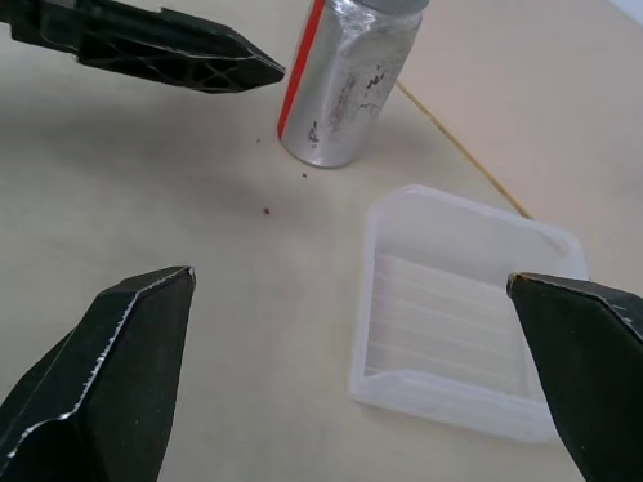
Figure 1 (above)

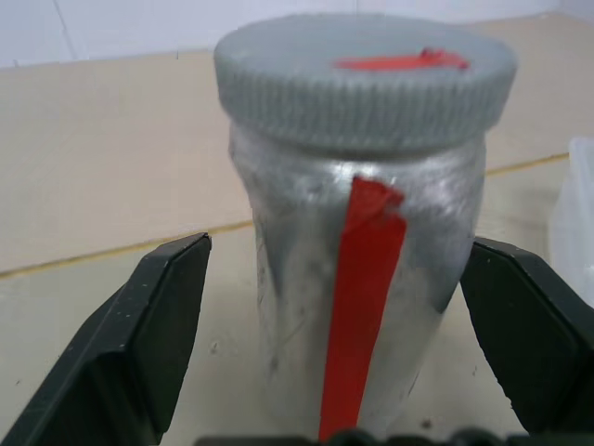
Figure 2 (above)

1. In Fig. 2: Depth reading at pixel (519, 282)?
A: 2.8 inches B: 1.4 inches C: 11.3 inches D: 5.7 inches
A
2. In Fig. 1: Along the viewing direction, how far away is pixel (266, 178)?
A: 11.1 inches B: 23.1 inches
A
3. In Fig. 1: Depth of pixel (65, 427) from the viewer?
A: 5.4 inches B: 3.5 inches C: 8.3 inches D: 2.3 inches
D
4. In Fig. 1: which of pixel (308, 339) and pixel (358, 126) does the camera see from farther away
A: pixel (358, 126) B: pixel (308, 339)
A
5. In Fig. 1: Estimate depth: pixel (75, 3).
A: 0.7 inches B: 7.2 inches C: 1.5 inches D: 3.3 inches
B
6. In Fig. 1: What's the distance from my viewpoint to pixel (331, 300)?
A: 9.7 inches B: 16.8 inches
A
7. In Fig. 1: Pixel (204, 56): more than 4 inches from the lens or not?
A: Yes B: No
A
